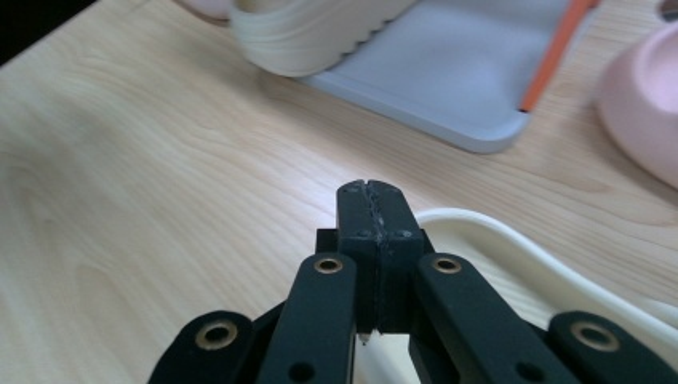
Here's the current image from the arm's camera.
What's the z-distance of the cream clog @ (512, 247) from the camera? 17.4 cm
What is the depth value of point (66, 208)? 25.9 cm
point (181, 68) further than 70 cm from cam nope
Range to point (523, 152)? 20.6 cm
